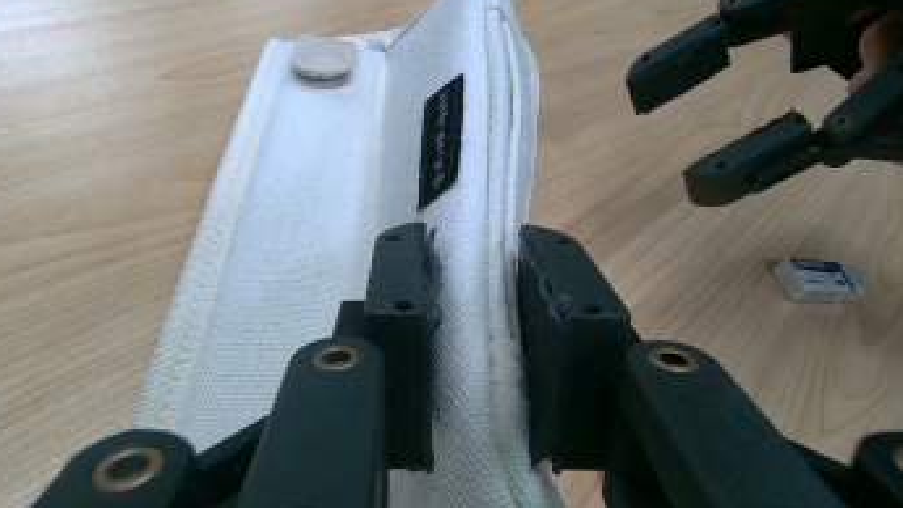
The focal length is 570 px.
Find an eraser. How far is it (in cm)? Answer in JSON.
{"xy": [817, 278], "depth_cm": 27.1}
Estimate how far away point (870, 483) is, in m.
0.058
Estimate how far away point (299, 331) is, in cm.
17.6
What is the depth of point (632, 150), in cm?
30.8
